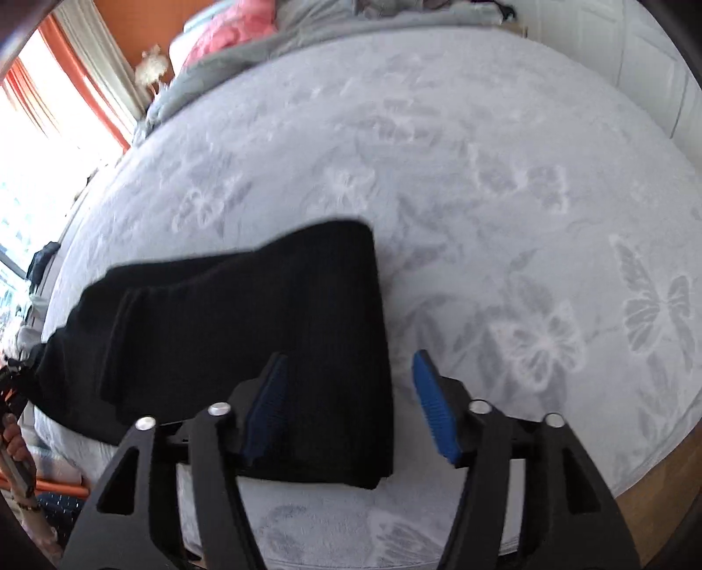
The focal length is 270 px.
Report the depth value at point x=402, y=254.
roughly 19.6 cm
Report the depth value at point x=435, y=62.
roughly 40.2 cm
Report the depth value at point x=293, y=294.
roughly 17.3 cm
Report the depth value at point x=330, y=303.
roughly 16.2 cm
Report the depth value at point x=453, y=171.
roughly 22.8 cm
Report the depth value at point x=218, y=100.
roughly 59.1 cm
